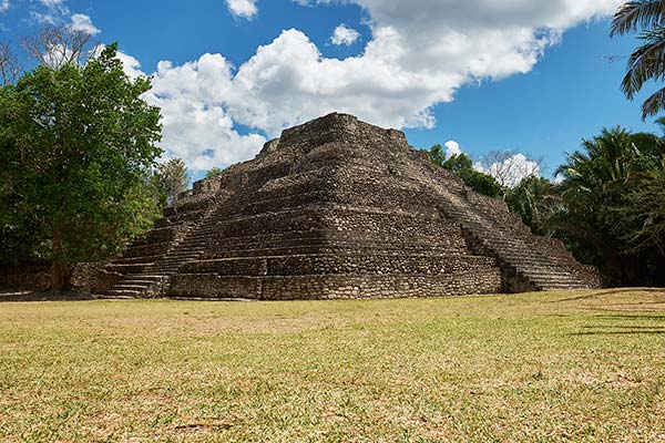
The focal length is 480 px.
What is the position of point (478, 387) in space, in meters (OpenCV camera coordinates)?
(1.24, 1.41, 4.05)

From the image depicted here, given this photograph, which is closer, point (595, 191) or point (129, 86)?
point (129, 86)

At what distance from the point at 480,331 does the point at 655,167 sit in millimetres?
23866

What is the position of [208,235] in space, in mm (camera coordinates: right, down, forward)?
(-5512, 618, 21203)

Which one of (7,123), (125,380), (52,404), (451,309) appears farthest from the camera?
(7,123)

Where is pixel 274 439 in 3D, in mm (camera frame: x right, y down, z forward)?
(-360, 1346, 2938)

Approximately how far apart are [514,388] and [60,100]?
18.3m

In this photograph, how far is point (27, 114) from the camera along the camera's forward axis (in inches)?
665

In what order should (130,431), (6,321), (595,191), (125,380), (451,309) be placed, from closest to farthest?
1. (130,431)
2. (125,380)
3. (6,321)
4. (451,309)
5. (595,191)

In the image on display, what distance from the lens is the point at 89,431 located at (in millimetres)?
3102

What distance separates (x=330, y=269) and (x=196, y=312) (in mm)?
5123

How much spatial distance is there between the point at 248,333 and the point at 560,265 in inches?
710

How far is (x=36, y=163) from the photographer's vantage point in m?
18.0

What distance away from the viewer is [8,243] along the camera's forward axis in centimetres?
2406

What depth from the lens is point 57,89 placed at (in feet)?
55.1

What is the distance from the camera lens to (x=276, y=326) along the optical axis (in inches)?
329

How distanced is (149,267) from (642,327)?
18.0 metres

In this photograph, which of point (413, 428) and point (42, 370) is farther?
point (42, 370)

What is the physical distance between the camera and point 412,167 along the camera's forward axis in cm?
2594

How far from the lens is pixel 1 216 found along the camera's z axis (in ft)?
57.4

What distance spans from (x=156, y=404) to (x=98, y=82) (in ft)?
54.8

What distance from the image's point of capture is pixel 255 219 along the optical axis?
1922cm

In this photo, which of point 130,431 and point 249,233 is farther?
point 249,233
